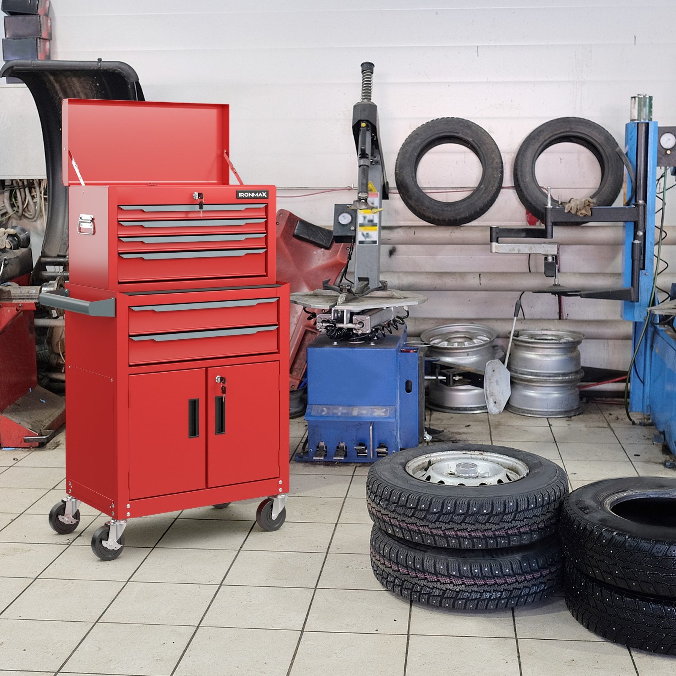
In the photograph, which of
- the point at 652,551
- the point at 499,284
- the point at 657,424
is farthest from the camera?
the point at 499,284

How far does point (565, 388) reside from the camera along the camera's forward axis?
4.87 m

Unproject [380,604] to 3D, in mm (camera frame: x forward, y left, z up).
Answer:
(2592, -129, -818)

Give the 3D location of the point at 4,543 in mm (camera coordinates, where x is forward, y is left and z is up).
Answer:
(3070, 1214, -749)

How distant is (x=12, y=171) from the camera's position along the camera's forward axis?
5.50 meters

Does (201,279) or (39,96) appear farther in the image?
(39,96)

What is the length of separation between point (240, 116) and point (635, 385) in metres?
2.89

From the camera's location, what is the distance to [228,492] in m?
3.05

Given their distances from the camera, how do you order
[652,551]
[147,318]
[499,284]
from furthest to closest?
[499,284] → [147,318] → [652,551]

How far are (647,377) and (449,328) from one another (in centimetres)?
116

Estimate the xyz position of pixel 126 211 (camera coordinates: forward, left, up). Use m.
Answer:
(2.83, 0.71, 0.42)

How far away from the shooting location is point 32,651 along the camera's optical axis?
2318 millimetres

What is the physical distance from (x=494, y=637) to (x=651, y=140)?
291 cm

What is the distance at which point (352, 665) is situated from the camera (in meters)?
2.24

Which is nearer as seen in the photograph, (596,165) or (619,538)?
(619,538)

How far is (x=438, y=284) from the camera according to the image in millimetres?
5332

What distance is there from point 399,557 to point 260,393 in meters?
0.84

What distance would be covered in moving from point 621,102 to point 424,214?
54.1 inches

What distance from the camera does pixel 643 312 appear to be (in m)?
4.44

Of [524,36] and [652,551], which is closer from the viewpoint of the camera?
[652,551]

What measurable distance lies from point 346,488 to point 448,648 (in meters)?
1.41

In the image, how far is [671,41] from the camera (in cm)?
503

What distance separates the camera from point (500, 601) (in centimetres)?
250
